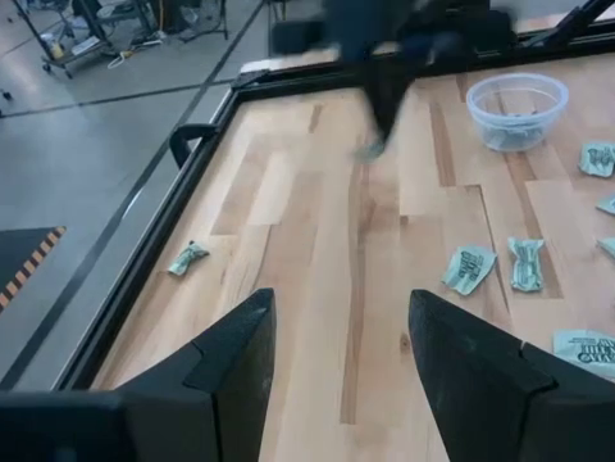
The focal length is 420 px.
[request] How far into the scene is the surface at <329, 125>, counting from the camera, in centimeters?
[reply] I'd estimate 61.1 cm.
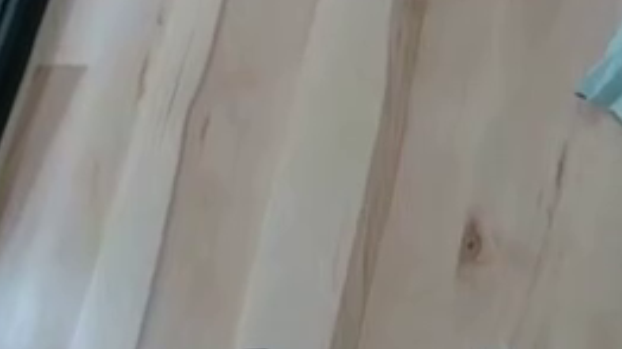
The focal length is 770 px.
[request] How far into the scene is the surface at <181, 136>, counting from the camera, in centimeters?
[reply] I'd estimate 36.8 cm.
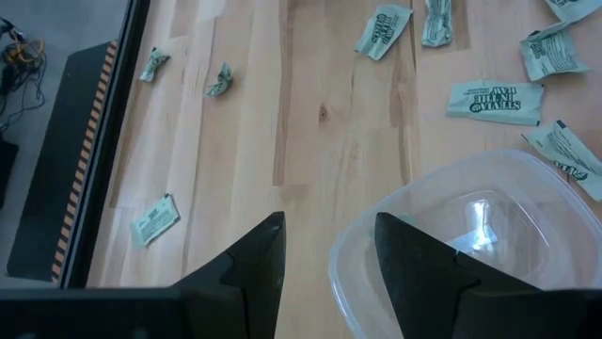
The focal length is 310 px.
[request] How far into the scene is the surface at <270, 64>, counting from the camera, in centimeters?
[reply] I'd estimate 32.5 cm.
